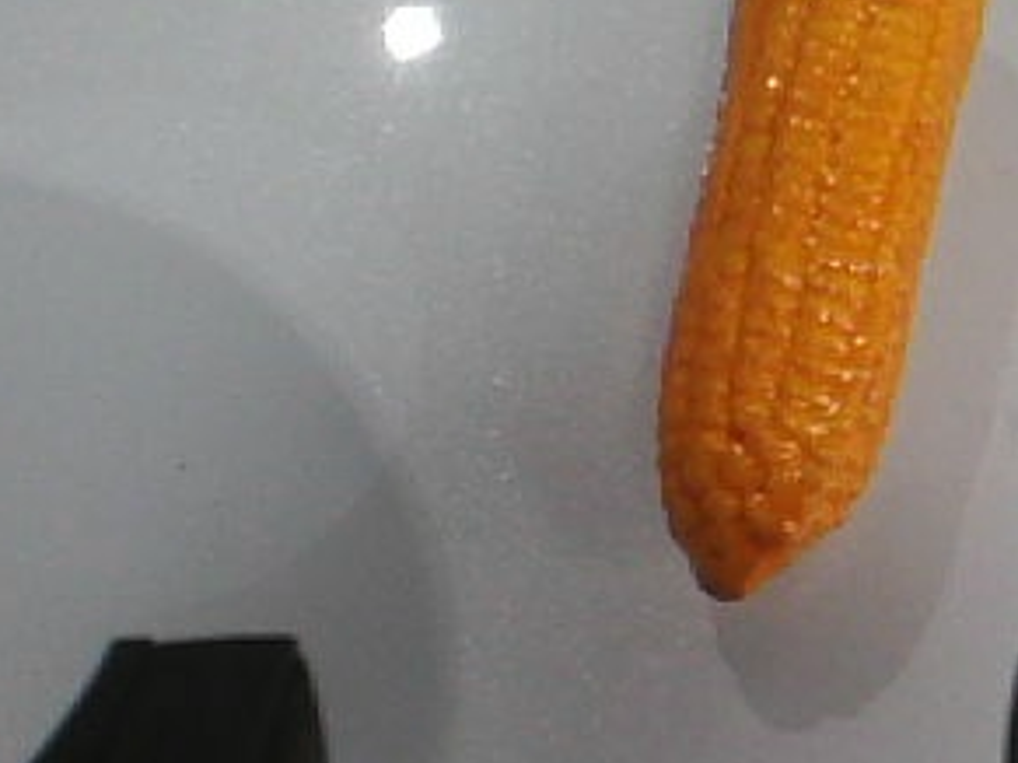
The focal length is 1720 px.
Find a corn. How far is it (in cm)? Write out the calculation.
Location: (855, 36)
Edges: (700, 197), (926, 242)
Size in the image = √((926 − 700)² + (242 − 197)²) = 230 px
Real size ≈ 3.8 cm
Depth = focal length × real size / size in the image = 1720 × 3.8 / 230 = 28.4 cm
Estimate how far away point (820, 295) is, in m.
0.28
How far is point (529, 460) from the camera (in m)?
0.31
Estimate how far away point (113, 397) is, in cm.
32.1
